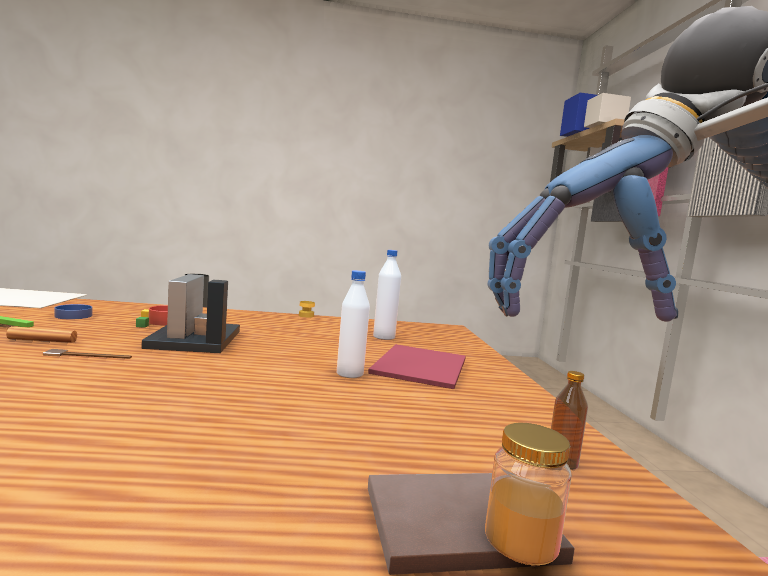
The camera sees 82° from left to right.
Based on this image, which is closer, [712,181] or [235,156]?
[712,181]

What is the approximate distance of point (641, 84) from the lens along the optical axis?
321.7cm

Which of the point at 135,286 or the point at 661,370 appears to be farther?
the point at 135,286

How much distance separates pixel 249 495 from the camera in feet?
1.940

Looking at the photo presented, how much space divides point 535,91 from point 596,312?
6.874ft

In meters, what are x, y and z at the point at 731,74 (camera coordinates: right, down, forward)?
(0.274, -0.168, 0.350)

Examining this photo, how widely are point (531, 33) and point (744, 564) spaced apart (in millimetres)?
4439

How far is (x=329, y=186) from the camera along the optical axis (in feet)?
13.139

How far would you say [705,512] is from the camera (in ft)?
6.579

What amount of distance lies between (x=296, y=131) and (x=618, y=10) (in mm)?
2770

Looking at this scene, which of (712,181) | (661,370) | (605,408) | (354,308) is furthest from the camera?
(605,408)

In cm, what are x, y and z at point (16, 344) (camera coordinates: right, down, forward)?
(-90.9, 14.0, 110.0)

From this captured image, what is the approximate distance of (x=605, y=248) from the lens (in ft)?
11.451

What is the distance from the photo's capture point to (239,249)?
399.7 cm

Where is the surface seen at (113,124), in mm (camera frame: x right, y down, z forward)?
(-2278, -1377, 3742)

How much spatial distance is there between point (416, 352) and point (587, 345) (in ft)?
9.197

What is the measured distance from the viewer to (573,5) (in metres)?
3.492

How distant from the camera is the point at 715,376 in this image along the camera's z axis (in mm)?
2422

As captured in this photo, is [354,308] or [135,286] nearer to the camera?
[354,308]

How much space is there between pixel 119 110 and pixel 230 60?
3.344 feet

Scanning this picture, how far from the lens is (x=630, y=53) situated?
2962 mm

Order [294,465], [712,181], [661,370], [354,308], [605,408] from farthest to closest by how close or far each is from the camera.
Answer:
[605,408] → [661,370] → [712,181] → [354,308] → [294,465]

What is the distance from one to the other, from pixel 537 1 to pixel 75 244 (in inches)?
169.81
